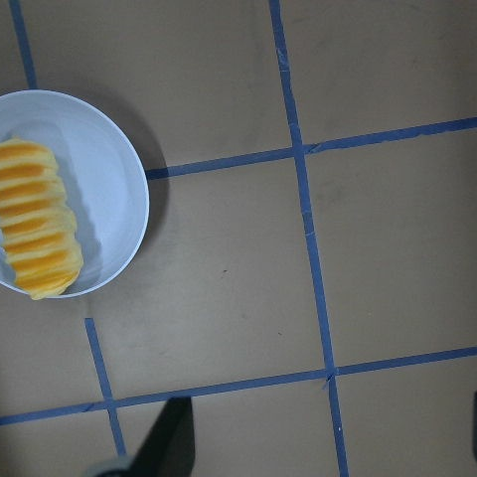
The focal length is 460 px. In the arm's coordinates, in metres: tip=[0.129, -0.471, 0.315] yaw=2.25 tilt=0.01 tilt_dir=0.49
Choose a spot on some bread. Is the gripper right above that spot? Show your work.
Bread: at (37, 221)
Spot straight below the gripper: (309, 257)
Error right in the picture ≈ -0.253 m
Error up in the picture ≈ 0.048 m
Picture right, in the arm's axes = (cos(yaw), sin(yaw)) = (cos(2.25), sin(2.25)) = (-0.628, 0.778)
Picture up, in the arm's axes = (-sin(yaw), cos(yaw)) = (-0.778, -0.628)
Move = error right × picture right + error up × picture up = -0.253 × (-0.628, 0.778) + 0.048 × (-0.778, -0.628) = (0.122, -0.227) m
Goal = tip + move = (0.129, -0.471) + (0.122, -0.227) = (0.251, -0.698) m
Length of the move = √(0.122² + (-0.227)²) = 0.258 m
Lined up (within 0.02 m)? 0.258 ≥ 0.02, so no
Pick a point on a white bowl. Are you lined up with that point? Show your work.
White bowl: at (102, 174)
Spot straight below the gripper: (309, 257)
Error right in the picture ≈ -0.206 m
Error up in the picture ≈ 0.090 m
Picture right, in the arm's axes = (cos(yaw), sin(yaw)) = (cos(2.25), sin(2.25)) = (-0.628, 0.778)
Picture up, in the arm's axes = (-sin(yaw), cos(yaw)) = (-0.778, -0.628)
Move = error right × picture right + error up × picture up = -0.206 × (-0.628, 0.778) + 0.090 × (-0.778, -0.628) = (0.059, -0.217) m
Goal = tip + move = (0.129, -0.471) + (0.059, -0.217) = (0.188, -0.688) m
Length of the move = √(0.059² + (-0.217)²) = 0.225 m
Lined up (within 0.02 m)? 0.225 ≥ 0.02, so no
